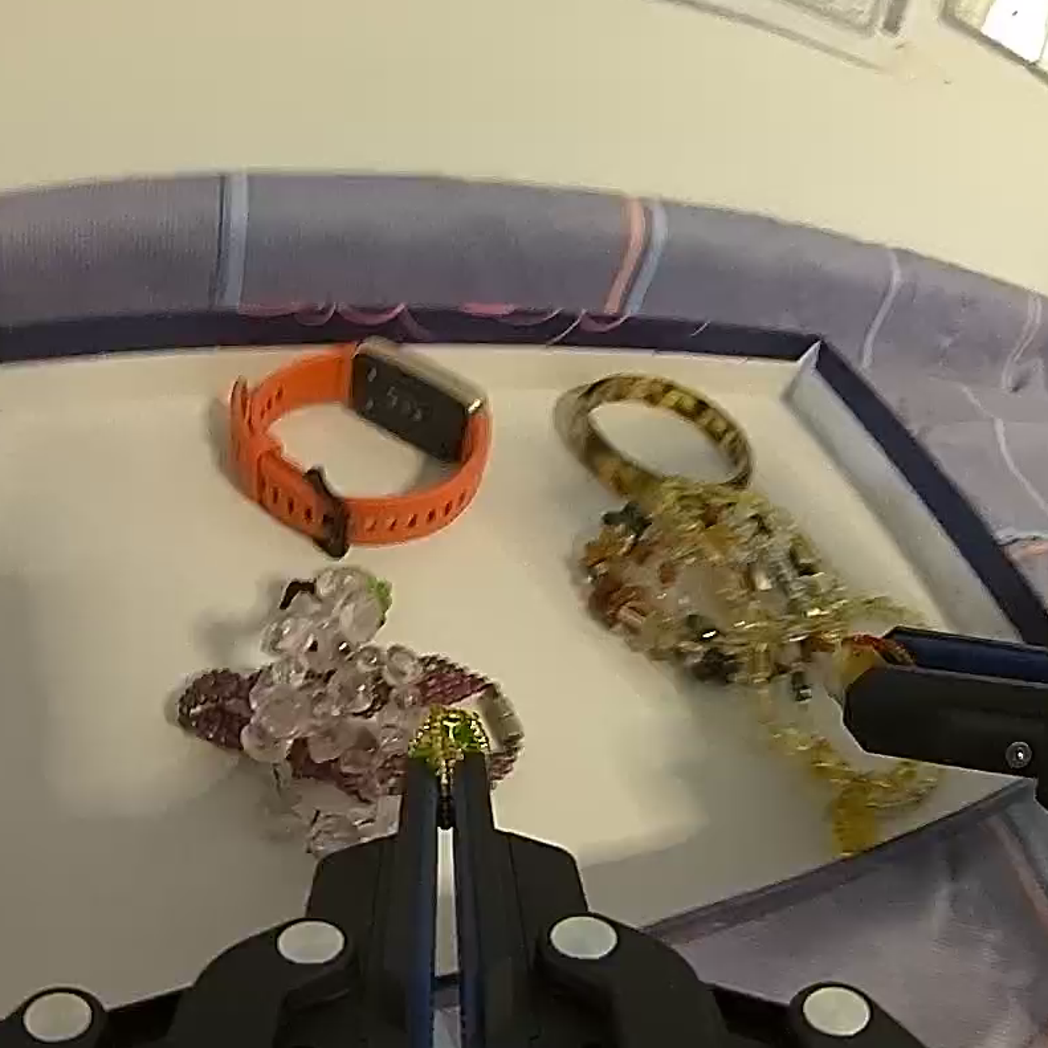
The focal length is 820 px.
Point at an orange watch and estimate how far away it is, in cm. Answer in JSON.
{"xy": [411, 398], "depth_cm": 22.5}
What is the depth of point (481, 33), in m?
0.26
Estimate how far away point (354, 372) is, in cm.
23.1
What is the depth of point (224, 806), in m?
0.15
